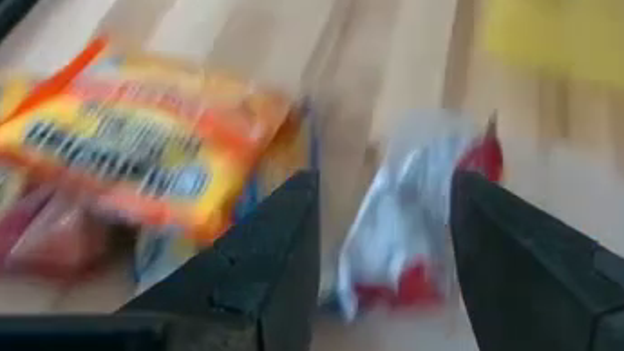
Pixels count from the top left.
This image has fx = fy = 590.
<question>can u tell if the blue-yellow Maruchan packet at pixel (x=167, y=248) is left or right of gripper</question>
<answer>left</answer>
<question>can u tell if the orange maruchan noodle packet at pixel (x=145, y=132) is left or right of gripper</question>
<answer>left</answer>
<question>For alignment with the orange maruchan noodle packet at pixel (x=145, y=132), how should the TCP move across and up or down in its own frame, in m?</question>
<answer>left by 0.11 meters, down by 0.07 meters</answer>
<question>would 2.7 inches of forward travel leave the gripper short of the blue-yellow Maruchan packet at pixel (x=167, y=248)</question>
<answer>yes</answer>
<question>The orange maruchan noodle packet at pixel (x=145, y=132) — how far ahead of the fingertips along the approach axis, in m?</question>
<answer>approx. 0.18 meters</answer>
